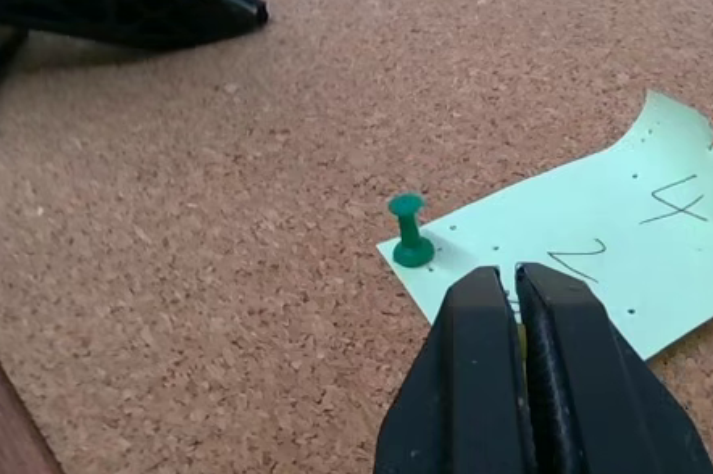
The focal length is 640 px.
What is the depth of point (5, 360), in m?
0.11
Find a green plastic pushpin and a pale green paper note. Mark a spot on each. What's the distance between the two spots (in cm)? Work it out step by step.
Green plastic pushpin: pixel (408, 232), depth ≈ 12.0 cm
Pale green paper note: pixel (647, 239), depth ≈ 12.1 cm
Gap across the image ≈ 4.5 cm
Depth gap = 12.1 - 12.0 = 0.1 cm
Distance = sqrt(gap across the image^2 + depth gap^2) = sqrt(4.5^2 + 0.1^2) = 4.5 cm
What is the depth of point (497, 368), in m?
0.07
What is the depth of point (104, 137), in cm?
16.3
